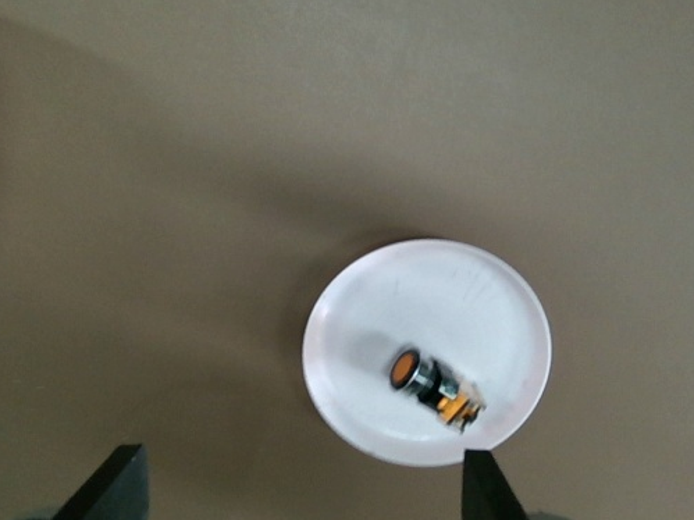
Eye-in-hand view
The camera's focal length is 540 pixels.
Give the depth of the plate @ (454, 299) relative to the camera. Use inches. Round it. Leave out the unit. 16
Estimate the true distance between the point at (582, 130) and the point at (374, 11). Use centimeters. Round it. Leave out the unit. 16
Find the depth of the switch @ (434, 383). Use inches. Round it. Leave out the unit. 15
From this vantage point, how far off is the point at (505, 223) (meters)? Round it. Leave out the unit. 0.39
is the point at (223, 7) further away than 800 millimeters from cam no
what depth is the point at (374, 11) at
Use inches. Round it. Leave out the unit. 14
